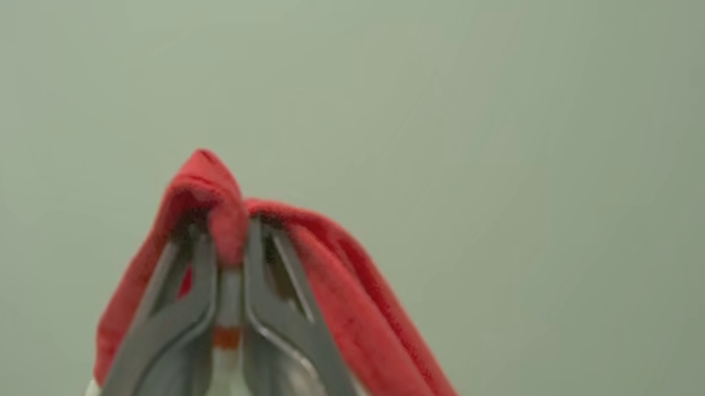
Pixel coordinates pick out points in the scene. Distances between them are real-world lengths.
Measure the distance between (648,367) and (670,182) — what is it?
0.169 m

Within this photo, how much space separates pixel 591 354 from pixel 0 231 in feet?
2.191

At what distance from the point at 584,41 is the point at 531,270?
0.216m

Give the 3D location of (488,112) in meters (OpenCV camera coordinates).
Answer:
(0.125, -0.082, 0.610)

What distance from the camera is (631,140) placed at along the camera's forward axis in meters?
0.600

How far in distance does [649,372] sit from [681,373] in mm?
25

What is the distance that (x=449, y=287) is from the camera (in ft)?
2.045

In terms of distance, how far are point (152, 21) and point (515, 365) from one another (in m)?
0.523

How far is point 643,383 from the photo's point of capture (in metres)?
0.609

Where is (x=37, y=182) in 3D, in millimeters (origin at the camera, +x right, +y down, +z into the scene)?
(-384, -19, 662)

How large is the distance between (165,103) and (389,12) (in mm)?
256

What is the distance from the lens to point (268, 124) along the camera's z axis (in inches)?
24.83

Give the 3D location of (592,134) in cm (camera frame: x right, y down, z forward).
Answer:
(21.3, -5.8, 60.2)

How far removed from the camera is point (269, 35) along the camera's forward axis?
24.64 inches

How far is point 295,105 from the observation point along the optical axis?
627mm

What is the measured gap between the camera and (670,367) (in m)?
0.606

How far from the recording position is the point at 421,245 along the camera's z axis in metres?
0.624

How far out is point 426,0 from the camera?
60.9cm
